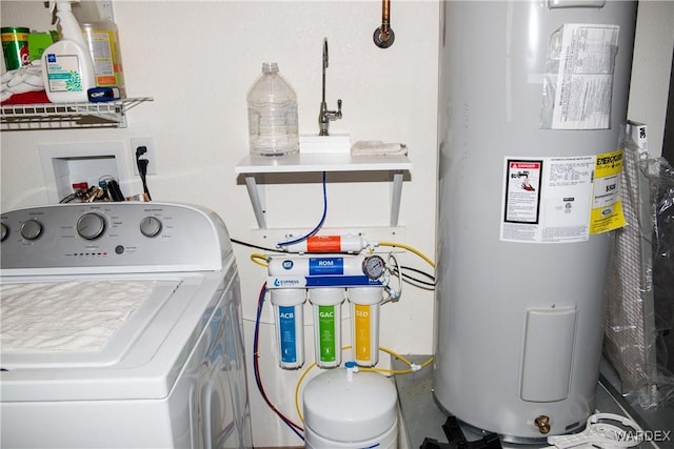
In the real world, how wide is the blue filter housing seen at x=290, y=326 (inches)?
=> 4 in
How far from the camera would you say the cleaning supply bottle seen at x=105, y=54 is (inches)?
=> 82 in
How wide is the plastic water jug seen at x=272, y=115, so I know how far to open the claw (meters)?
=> 0.15 m
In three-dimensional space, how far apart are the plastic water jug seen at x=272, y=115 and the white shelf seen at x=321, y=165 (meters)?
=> 0.28 m
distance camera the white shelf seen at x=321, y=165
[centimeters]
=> 203 cm
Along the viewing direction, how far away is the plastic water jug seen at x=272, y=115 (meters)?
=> 2.18 m
